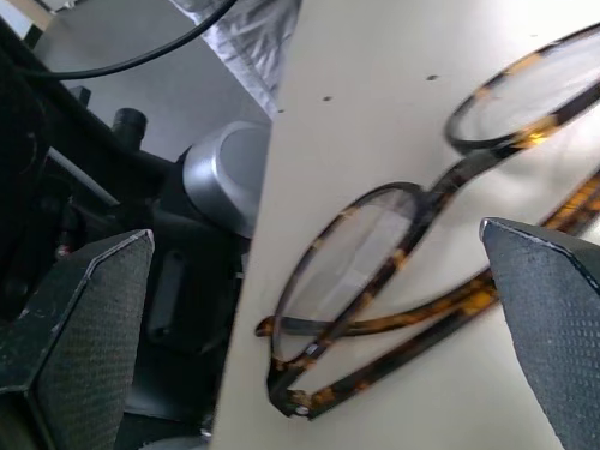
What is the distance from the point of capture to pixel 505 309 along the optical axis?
96 mm

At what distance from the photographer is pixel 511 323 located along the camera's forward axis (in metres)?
0.094

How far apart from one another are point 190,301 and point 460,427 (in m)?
0.206

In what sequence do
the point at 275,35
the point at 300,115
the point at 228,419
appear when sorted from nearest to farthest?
the point at 228,419
the point at 300,115
the point at 275,35

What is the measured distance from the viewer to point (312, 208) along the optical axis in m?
0.149

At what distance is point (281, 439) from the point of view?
0.388 feet

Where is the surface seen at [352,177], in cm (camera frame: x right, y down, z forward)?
(1.6, -1.5, 14.7)

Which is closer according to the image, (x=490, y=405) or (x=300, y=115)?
(x=490, y=405)

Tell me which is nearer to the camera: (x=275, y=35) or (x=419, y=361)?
(x=419, y=361)

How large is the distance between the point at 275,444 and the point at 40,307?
0.075 meters

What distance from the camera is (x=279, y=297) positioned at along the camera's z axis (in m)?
0.140

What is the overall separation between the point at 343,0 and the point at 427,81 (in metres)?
0.065

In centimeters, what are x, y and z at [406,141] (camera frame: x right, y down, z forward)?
(3.2, -2.5, 14.2)

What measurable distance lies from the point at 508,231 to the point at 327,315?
0.054 metres

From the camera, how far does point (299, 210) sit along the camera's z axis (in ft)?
0.496

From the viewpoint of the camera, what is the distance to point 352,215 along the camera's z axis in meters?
0.140

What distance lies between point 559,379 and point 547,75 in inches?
3.39

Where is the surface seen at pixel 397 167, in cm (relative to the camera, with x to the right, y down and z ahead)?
(2.9, -1.7, 14.0)

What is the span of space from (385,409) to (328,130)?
0.091 metres

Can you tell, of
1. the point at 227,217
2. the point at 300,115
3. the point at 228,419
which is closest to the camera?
the point at 228,419

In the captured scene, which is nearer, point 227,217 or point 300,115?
point 300,115

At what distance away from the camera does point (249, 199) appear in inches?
13.61

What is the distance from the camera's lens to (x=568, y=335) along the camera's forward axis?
0.246 feet
